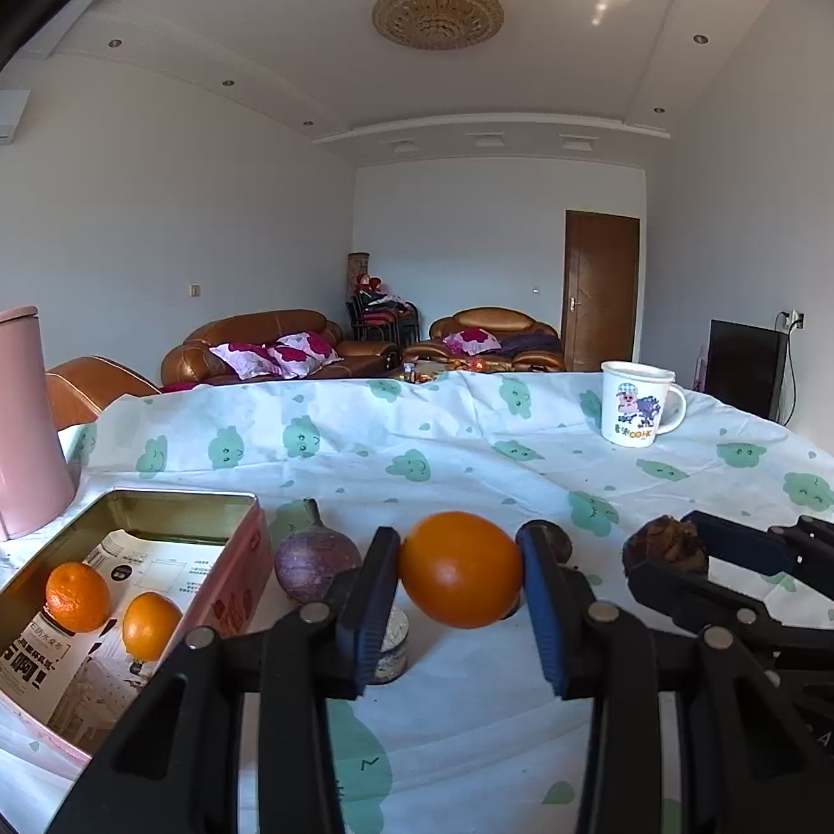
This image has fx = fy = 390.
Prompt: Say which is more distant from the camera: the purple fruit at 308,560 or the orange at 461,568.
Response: the purple fruit

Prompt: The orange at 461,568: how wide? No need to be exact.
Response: 36 millimeters

